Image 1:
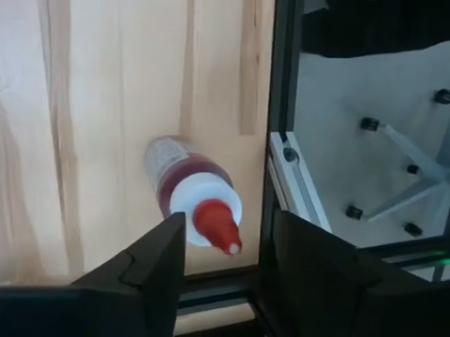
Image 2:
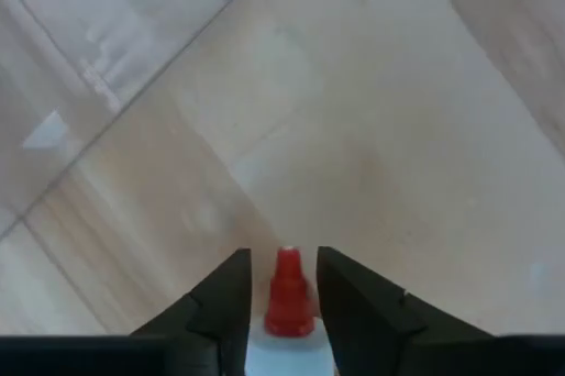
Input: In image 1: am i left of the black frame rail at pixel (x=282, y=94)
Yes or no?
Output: yes
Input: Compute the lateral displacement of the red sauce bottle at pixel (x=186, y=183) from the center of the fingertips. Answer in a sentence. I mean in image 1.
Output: I need to move sideways to line up with the red sauce bottle at pixel (x=186, y=183), and the move is 19 mm left.
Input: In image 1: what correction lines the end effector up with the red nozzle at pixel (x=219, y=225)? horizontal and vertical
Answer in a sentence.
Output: Lining up the fingers on the red nozzle at pixel (x=219, y=225) means moving them 5 mm left and 2 mm down.
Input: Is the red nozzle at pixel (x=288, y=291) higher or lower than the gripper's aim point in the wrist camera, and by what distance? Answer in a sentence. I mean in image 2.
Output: For the arm to point straight at the red nozzle at pixel (x=288, y=291), its up/down shift in the gripper's own frame is 11 mm down.
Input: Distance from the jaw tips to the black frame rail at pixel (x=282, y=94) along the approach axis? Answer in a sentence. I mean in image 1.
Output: The gripper's remaining advance to be level with the black frame rail at pixel (x=282, y=94) is 136 mm.
